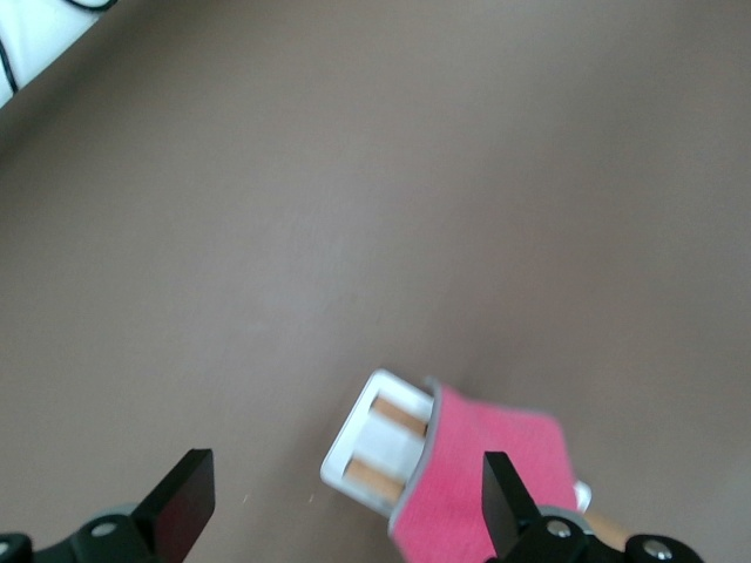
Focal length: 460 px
Query: Can you tell how far the pink towel at (437, 524) is from the camera? (Unit: cm) Leave out the unit.
Result: 27.8
Query: Does the pink towel at (437, 524) appear on the right-hand side relative to the gripper? (yes/no)
Result: Yes
Query: According to the camera on the gripper, do we move up or down to point at the pink towel at (437, 524)?
Result: down
